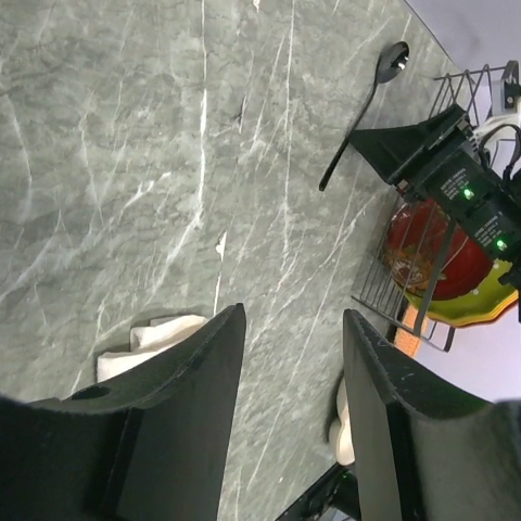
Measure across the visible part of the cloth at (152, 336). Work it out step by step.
Actual size ≈ 8.2 cm
Edges: (97, 367), (193, 315)
Apparent size = sqrt((193 - 97)^2 + (367 - 315)^2) = 109 px
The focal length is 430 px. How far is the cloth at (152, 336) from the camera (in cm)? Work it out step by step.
Depth = focal length * actual size / apparent size = 430 * 8.2 / 109 = 32.3 cm
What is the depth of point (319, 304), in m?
0.540
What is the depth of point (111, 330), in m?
0.297
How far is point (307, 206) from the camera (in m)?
0.457
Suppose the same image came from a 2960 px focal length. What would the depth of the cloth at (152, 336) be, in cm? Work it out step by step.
Depth = focal length * actual size / apparent size = 2960 * 8.2 / 109 = 222.7 cm
